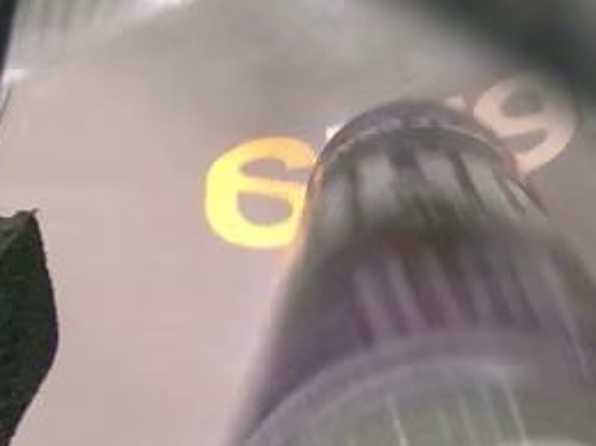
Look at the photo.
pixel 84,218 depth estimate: 26.1 cm
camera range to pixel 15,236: 11.1 cm
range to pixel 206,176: 27.3 cm
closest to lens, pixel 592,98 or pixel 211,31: pixel 592,98
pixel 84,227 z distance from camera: 25.9 cm
